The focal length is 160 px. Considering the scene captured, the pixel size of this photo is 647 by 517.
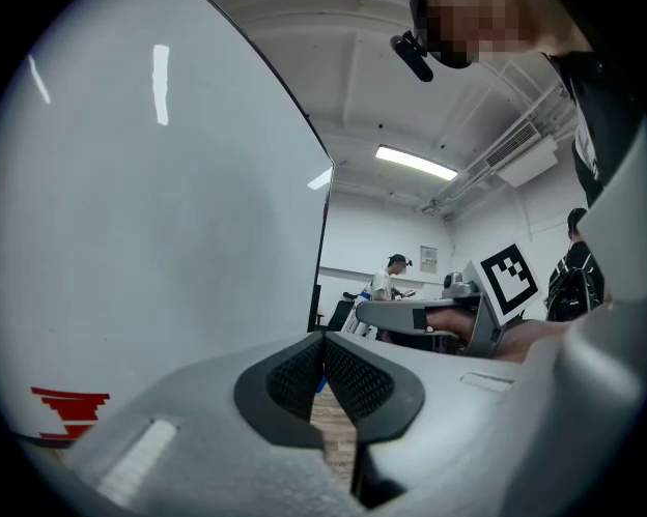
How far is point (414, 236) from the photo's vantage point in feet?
10.08

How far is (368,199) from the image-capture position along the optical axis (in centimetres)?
317.0

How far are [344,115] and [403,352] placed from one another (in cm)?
262.9

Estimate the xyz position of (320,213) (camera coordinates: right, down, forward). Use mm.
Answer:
(-10, -181, 619)

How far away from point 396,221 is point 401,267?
1589mm

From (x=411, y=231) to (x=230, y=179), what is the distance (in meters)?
3.53

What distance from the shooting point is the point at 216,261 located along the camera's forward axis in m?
0.25

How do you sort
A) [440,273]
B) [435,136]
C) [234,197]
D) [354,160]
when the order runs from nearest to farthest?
[234,197] → [435,136] → [354,160] → [440,273]

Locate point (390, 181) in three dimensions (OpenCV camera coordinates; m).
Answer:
(1.336, -1.526, 2.790)

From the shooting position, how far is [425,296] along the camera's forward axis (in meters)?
2.91

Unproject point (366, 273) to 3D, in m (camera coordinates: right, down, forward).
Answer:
(0.835, 0.284, 2.974)

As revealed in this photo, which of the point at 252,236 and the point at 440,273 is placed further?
the point at 440,273

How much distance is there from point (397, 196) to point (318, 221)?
2.89 m

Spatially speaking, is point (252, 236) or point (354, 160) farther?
point (354, 160)

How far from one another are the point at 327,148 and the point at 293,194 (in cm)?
251.5

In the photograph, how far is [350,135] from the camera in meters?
2.03

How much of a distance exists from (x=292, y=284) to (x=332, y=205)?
2929 millimetres

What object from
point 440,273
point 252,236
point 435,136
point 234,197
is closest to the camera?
point 234,197

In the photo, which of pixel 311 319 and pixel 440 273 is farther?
pixel 440 273

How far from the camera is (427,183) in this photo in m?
2.58

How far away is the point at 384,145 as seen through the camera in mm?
1615

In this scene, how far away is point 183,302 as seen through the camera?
0.646 feet

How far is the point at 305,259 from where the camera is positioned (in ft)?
1.77
